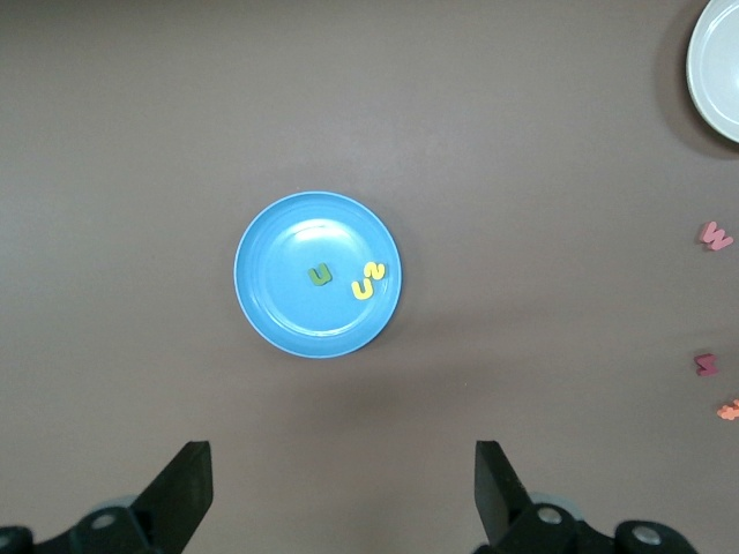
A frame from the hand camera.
### will need to grip the blue plate, how wide is it
A rough figure will do.
approx. 0.20 m

